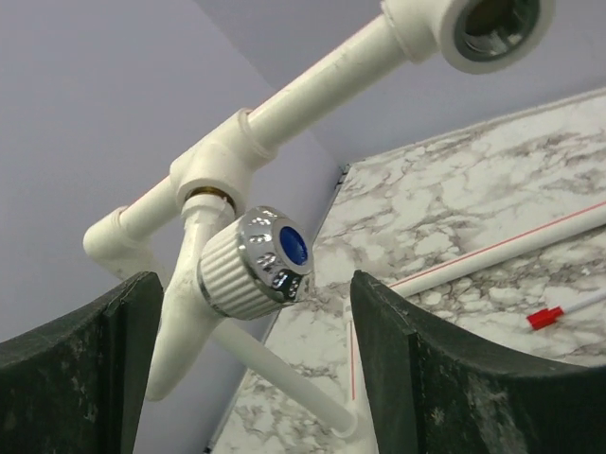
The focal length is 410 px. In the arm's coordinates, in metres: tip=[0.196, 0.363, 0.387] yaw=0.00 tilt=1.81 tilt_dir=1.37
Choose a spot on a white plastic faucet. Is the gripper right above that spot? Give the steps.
White plastic faucet: pixel (245, 264)
Where the gripper would land: (255, 281)
Gap right in the picture ~ 0.006 m (measured in the arm's xy plane; from this camera angle, the point appears left of the landing spot)
Gap up in the picture ~ -0.006 m (measured in the arm's xy plane; from this camera angle, the point appears above the landing spot)
Picture right, in the arm's axes = (cos(yaw), sin(yaw)) = (cos(0.00), sin(0.00)) = (1.000, 0.000)
Picture up, in the arm's axes = (-sin(yaw), cos(yaw)) = (0.000, 1.000)
Move = gap right * picture right + gap up * picture up = 0.006 * (1.000, 0.000) + (-0.006) * (0.000, 1.000) = (0.006, -0.006) m
Target = tip + move = (0.196, 0.363) + (0.006, -0.006) = (0.202, 0.357) m
Distance to move = sqrt(0.006**2 + (-0.006)**2) = 0.008 m
Lined up (within 0.02 m)? 0.008 < 0.02, so yes
